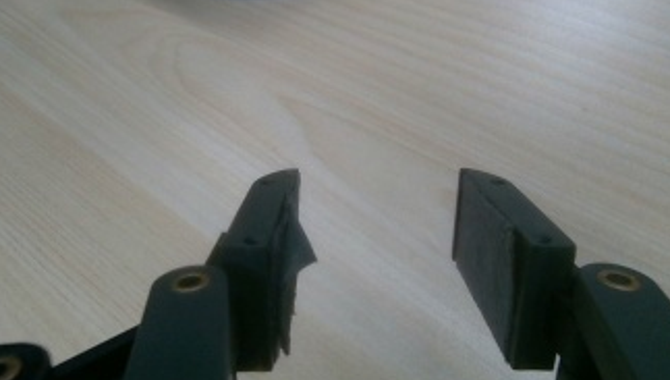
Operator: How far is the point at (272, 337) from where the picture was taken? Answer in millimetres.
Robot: Roughly 75 mm
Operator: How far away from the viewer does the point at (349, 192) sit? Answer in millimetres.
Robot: Roughly 175 mm
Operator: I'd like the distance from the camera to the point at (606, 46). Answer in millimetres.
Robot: Roughly 193 mm
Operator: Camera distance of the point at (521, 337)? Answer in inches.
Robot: Roughly 3.0 in
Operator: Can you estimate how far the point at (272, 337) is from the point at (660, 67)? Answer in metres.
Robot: Roughly 0.197 m
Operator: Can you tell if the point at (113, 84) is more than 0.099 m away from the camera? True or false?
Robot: True
